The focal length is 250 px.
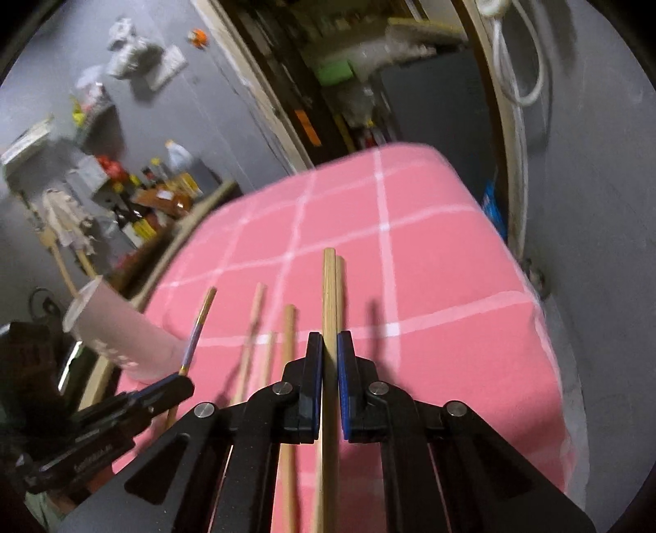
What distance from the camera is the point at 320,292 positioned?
215 mm

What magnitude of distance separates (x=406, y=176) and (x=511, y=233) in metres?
0.86

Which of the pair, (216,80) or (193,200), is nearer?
(216,80)

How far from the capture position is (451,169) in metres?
0.27

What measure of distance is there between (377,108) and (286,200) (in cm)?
138.6

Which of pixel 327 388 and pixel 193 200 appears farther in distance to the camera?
pixel 193 200

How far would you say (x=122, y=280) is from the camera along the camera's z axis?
423 mm

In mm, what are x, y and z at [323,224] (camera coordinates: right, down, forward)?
(-2, -56, 281)

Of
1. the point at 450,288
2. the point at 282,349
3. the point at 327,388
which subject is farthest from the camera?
the point at 282,349

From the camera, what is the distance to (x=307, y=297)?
0.716ft

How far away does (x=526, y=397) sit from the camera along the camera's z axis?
89 mm

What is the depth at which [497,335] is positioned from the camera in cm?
12.2

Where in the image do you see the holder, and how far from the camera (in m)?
(119, 340), 0.176 m

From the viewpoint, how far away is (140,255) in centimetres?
46.3

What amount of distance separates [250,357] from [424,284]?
0.496 ft

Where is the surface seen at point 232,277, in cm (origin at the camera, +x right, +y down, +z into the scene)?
(-11.3, 0.4, 29.1)

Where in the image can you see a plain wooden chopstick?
(329, 295)

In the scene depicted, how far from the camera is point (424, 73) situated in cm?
71.9

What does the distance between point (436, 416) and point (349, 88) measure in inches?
79.09
